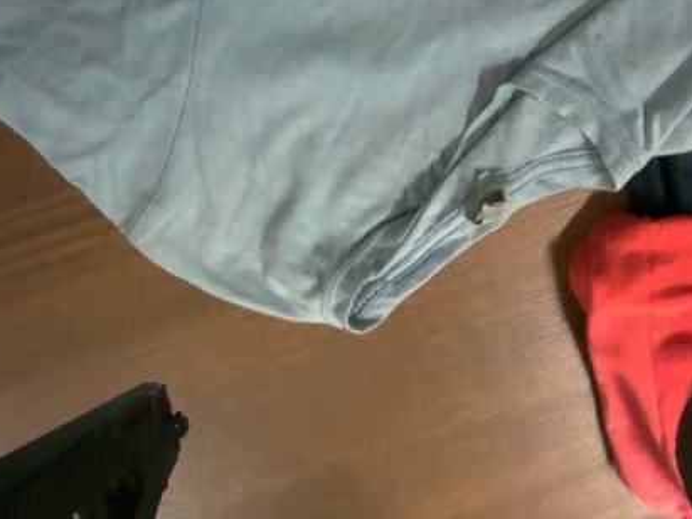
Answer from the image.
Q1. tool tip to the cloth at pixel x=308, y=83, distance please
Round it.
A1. 23 cm

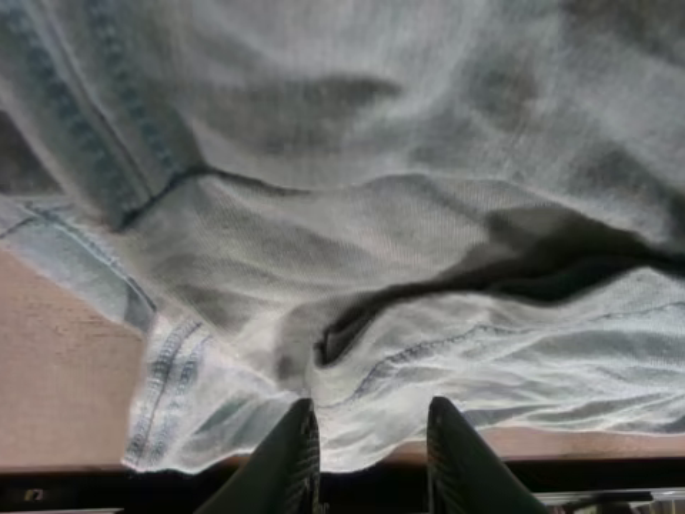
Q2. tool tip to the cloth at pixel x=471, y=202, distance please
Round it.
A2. 5 cm

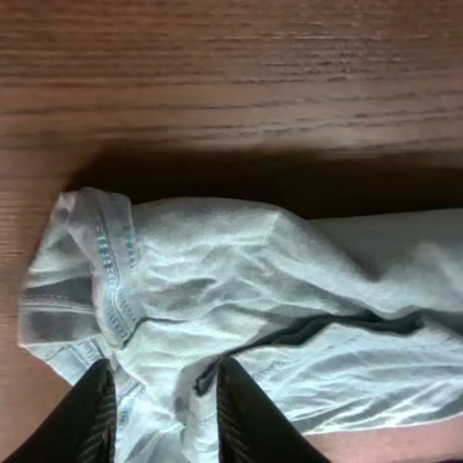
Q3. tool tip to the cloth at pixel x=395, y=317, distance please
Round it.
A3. 10 cm

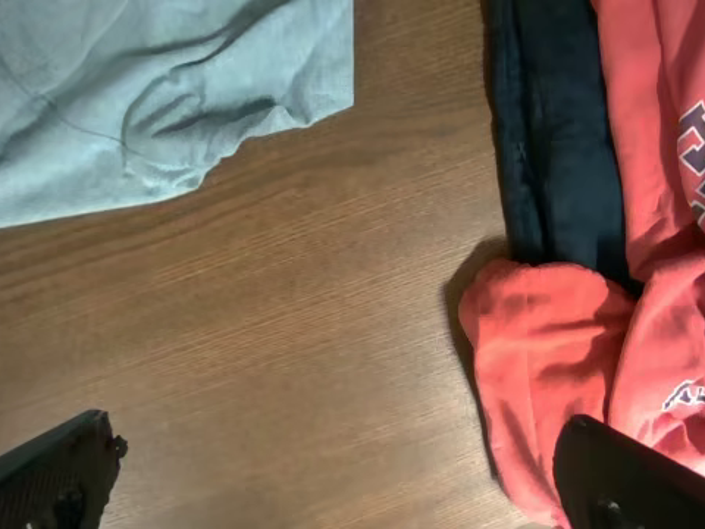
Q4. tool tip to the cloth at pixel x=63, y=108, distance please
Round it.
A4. 28 cm

